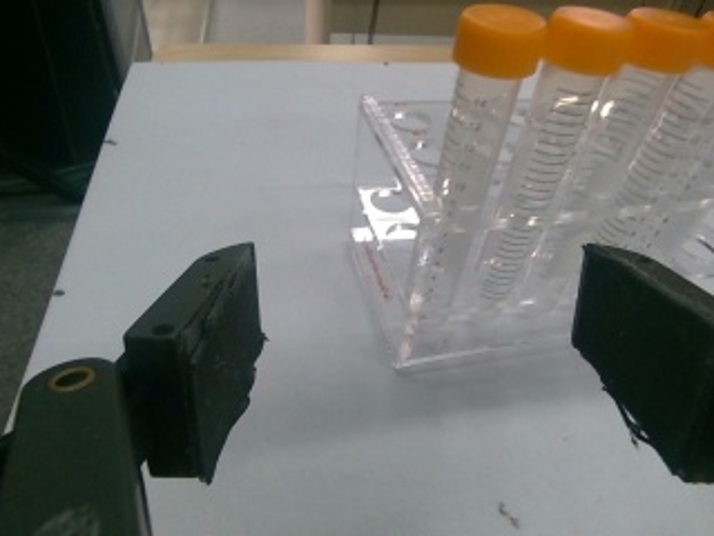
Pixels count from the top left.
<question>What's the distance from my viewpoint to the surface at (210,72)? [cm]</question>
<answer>37.1</answer>
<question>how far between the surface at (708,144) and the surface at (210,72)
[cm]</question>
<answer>33.2</answer>
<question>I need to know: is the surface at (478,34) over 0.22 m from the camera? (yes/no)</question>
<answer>no</answer>
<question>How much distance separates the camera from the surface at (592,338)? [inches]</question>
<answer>3.7</answer>
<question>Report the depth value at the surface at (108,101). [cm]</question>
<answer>132.3</answer>
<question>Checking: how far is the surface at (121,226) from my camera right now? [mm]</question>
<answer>234</answer>
